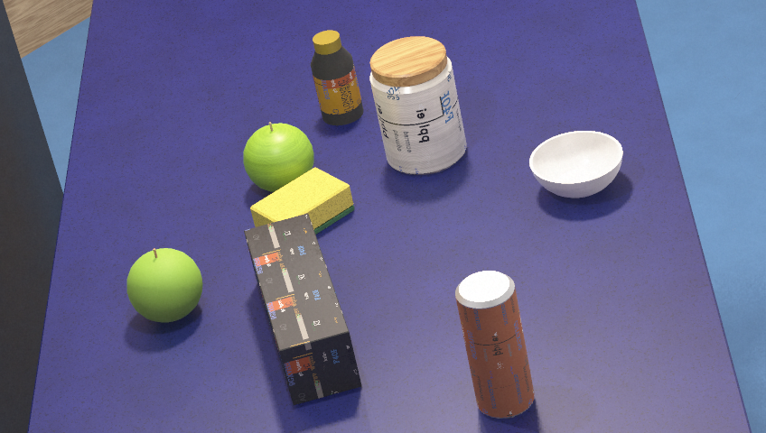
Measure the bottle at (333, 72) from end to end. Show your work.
True size ≈ 10.8 cm
Edge pixels: (324, 30), (345, 124)
Size in the image = √((345 - 324)² + (124 - 30)²) = 96 px
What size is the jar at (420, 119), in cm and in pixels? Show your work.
True size ≈ 14.6 cm
Edge pixels: (404, 38), (431, 174)
Size in the image = √((431 - 404)² + (174 - 38)²) = 139 px
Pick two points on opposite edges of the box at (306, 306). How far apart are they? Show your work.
True size ≈ 6.7 cm
Edge pixels: (268, 318), (337, 298)
Size in the image = √((337 - 268)² + (318 - 298)²) = 72 px
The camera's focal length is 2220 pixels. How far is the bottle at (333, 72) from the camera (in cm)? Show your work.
Depth = focal length · true size / size in the image = 2220 · 10.8 / 96 = 249.8 cm
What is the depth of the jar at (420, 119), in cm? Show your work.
Depth = focal length · true size / size in the image = 2220 · 14.6 / 139 = 233.2 cm
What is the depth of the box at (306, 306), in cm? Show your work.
Depth = focal length · true size / size in the image = 2220 · 6.7 / 72 = 206.6 cm
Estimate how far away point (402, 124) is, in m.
2.317
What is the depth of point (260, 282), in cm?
213.2
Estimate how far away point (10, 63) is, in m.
2.971
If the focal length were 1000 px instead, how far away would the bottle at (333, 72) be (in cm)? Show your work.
Depth = focal length · true size / size in the image = 1000 · 10.8 / 96 = 112.5 cm
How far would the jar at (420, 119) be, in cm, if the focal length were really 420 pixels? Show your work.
Depth = focal length · true size / size in the image = 420 · 14.6 / 139 = 44.1 cm
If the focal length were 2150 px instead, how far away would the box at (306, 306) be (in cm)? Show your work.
Depth = focal length · true size / size in the image = 2150 · 6.7 / 72 = 200.1 cm
